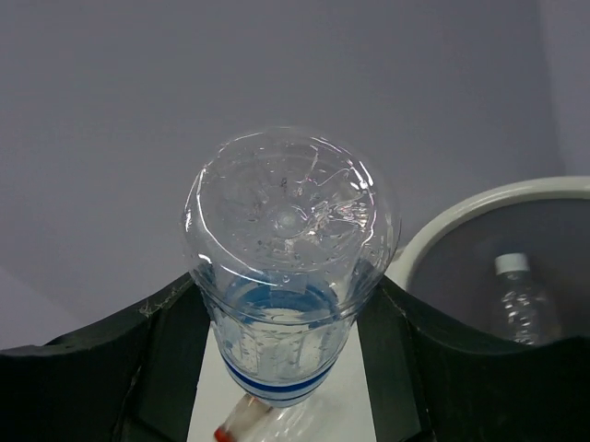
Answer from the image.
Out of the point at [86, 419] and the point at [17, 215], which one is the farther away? the point at [17, 215]
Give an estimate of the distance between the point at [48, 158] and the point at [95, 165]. 9.1 cm
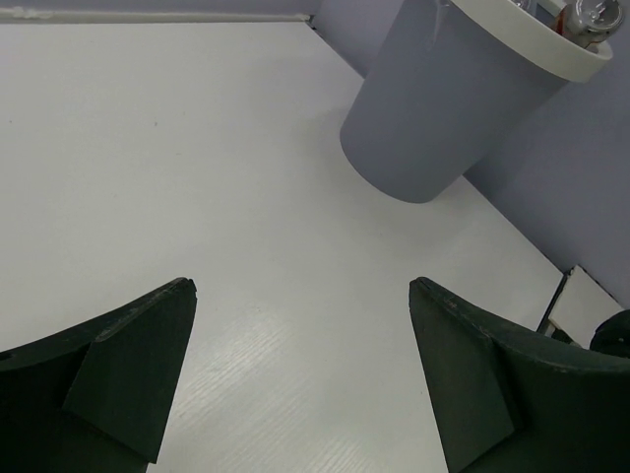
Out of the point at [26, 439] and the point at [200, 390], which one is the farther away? the point at [200, 390]
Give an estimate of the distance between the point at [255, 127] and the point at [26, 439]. 50.2 cm
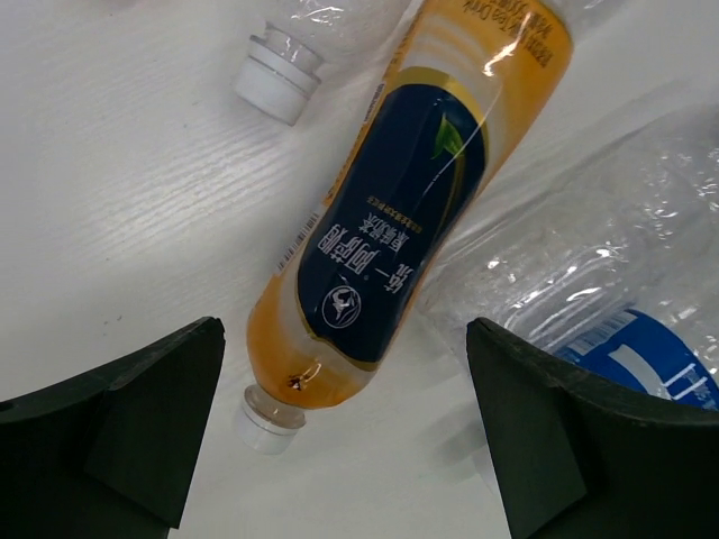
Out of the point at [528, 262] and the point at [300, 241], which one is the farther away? the point at [528, 262]
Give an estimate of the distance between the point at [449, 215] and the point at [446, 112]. 3.9 cm
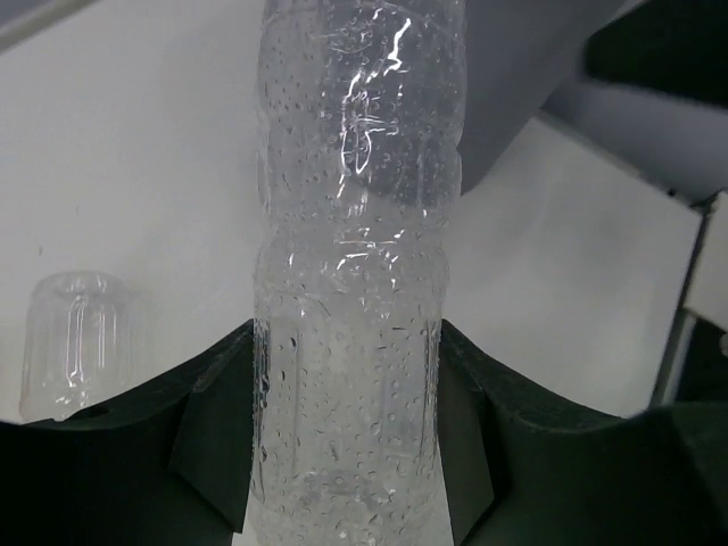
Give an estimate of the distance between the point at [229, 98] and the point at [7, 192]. 21.7 cm
